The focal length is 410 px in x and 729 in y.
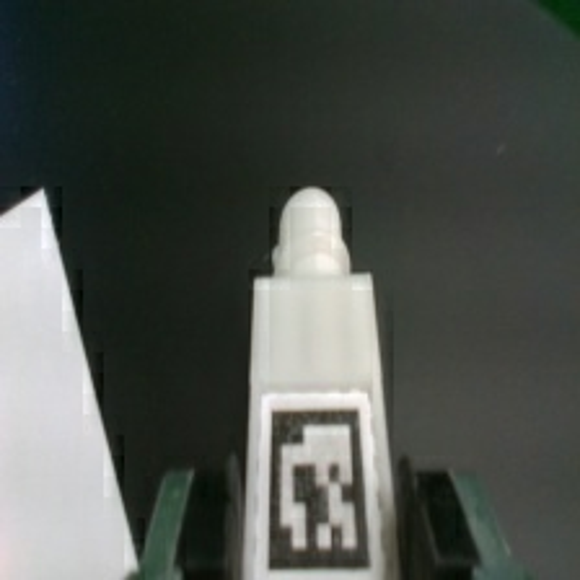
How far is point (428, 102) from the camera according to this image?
0.668 ft

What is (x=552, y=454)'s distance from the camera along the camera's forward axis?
0.136 metres

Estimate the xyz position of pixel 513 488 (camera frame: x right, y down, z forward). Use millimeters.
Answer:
(71, 37, 132)

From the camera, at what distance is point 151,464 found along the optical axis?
13.4 cm

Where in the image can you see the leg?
[317, 363]

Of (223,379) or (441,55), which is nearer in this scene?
(223,379)

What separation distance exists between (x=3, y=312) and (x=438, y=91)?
0.200 metres

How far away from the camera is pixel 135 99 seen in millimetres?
205

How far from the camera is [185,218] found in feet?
0.573

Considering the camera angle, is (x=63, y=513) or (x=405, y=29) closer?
(x=63, y=513)

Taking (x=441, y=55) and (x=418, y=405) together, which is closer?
(x=418, y=405)

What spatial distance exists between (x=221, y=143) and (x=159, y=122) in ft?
0.106

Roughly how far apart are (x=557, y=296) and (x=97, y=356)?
0.575ft

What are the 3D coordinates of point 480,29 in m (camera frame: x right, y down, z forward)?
(0.104, -0.080, 0.228)

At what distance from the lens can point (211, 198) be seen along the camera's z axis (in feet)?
0.590

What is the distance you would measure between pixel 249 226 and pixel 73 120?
0.097 meters

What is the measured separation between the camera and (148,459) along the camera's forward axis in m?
0.135

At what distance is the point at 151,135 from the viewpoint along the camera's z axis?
0.640 ft
